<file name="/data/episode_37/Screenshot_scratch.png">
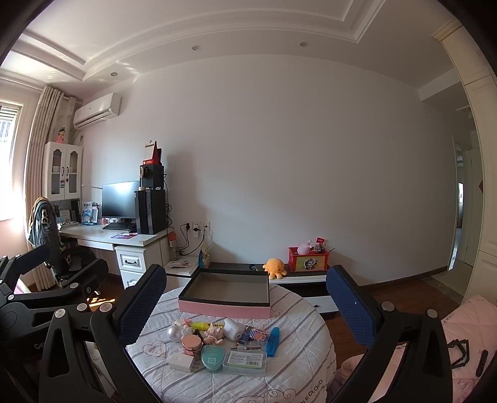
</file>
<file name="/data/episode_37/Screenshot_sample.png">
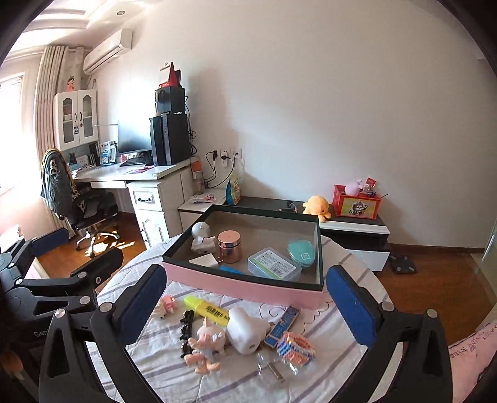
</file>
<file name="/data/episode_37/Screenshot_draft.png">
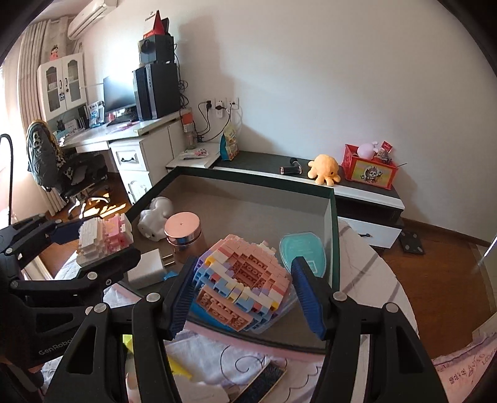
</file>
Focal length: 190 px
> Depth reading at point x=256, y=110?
Approx. 1.130 m
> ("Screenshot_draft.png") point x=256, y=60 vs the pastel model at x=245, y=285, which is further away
Point x=256, y=60
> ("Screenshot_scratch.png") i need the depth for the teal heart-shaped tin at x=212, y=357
Approx. 0.323 m
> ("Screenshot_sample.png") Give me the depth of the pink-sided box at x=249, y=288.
Approx. 0.288 m
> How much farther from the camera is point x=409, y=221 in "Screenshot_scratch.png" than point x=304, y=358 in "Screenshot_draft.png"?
1.499 m
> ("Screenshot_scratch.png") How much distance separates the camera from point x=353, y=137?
Approx. 1.606 m
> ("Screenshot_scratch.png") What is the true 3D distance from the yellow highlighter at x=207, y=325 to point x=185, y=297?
Approx. 0.118 m
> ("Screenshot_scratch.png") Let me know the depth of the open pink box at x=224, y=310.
Approx. 0.518 m
